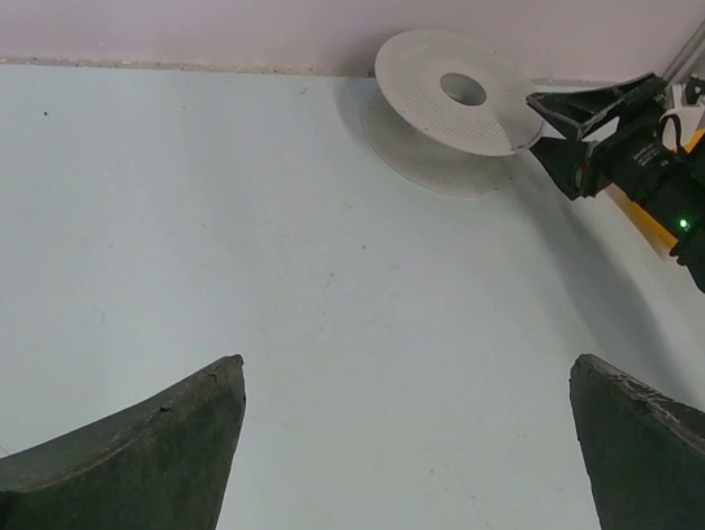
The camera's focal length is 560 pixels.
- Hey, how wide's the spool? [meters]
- about 0.169 m
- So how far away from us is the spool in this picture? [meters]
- about 0.579 m
